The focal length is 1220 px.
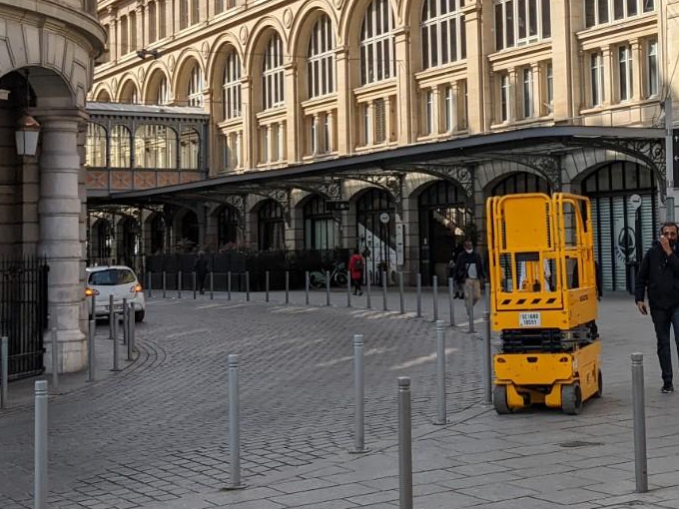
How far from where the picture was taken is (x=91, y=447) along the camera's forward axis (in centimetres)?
1201

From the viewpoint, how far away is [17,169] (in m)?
20.3

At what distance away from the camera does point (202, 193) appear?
56267 millimetres

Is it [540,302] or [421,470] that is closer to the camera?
[421,470]

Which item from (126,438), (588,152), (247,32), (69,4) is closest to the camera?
(126,438)

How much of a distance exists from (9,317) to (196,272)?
1283 inches

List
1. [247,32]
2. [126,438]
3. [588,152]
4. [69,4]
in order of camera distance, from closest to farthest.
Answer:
[126,438], [69,4], [588,152], [247,32]

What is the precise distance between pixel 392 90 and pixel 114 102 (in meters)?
28.8

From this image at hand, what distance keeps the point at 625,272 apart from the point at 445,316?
11.7 m

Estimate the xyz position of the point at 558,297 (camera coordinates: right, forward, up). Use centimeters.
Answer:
(223, 1239, -44)

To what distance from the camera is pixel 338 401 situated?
14.6 meters

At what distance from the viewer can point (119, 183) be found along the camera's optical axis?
2610 inches

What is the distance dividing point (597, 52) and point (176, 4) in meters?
38.0

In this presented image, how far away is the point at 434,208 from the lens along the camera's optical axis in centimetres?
4933

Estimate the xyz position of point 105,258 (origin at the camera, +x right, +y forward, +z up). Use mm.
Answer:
(-13613, 72860, -179)

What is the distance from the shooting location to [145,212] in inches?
2743

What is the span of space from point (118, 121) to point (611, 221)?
1301 inches

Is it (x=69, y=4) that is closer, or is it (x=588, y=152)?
(x=69, y=4)

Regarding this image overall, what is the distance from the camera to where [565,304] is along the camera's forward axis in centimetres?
1239

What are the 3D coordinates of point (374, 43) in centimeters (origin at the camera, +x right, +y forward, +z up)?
(159, 5456, 952)

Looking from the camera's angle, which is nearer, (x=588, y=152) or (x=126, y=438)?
(x=126, y=438)

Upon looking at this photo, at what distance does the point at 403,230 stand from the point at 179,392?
33581mm

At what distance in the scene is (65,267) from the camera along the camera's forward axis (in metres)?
19.3
